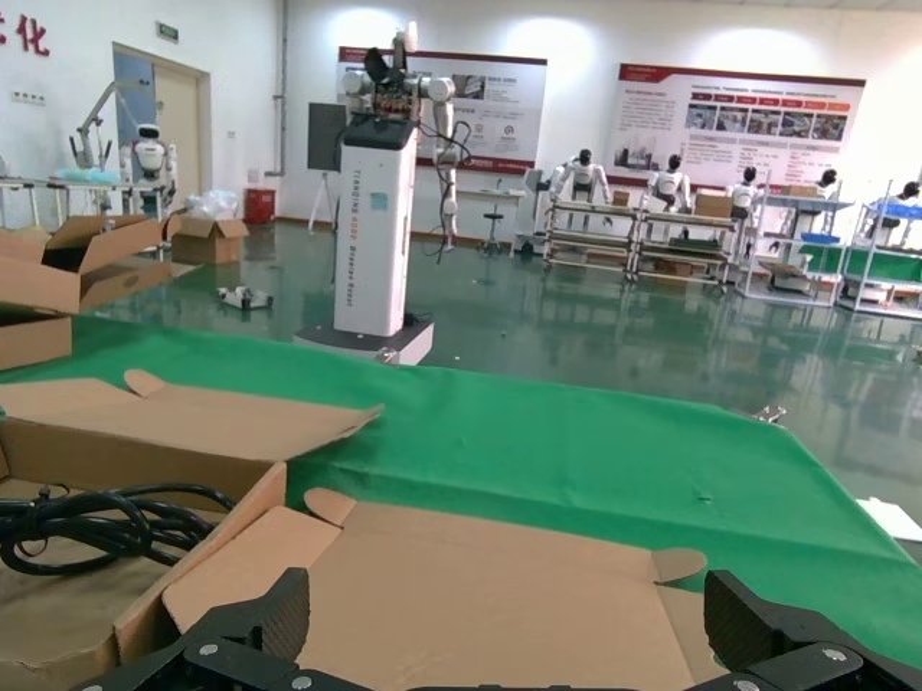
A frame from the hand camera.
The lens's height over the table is 28 cm.
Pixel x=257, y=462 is 5 cm above the table.
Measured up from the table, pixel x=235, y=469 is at 4 cm.
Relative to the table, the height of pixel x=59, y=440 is 4 cm.
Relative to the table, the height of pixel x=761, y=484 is 0 cm.
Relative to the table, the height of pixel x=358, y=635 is 2 cm.
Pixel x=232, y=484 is 3 cm above the table.
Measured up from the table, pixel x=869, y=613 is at 0 cm.
